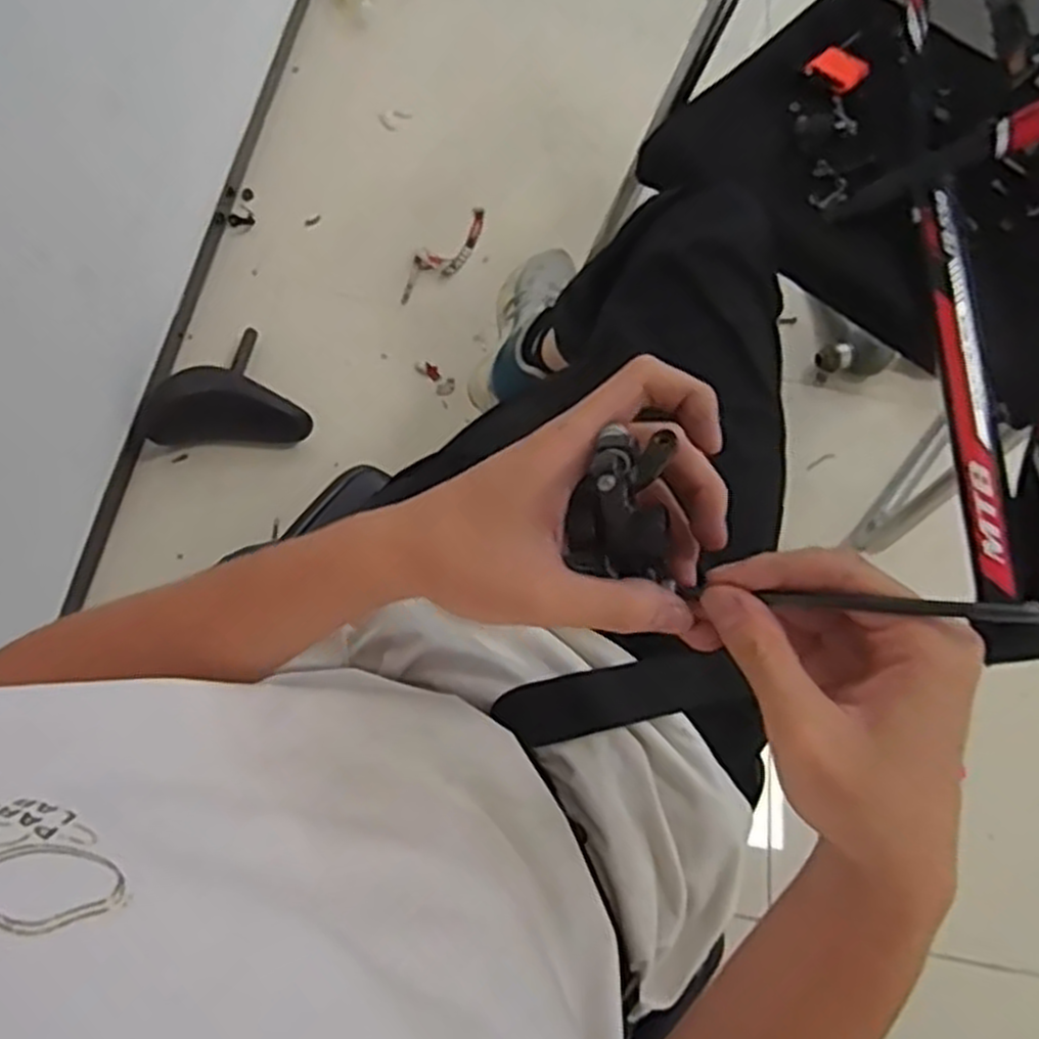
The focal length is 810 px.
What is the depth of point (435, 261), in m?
1.351
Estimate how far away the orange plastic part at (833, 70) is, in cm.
88.0
